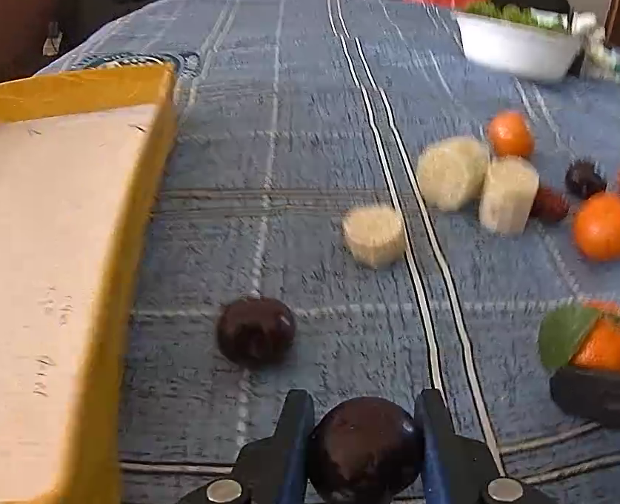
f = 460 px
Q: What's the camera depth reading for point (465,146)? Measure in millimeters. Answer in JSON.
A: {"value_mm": 234}
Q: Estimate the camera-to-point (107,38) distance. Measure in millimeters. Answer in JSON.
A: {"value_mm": 504}
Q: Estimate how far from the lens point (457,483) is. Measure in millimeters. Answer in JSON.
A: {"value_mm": 77}
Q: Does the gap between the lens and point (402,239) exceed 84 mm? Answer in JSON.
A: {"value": true}
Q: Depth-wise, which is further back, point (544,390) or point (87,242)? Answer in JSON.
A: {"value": "point (87,242)"}
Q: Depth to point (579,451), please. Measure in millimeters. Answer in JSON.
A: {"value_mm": 130}
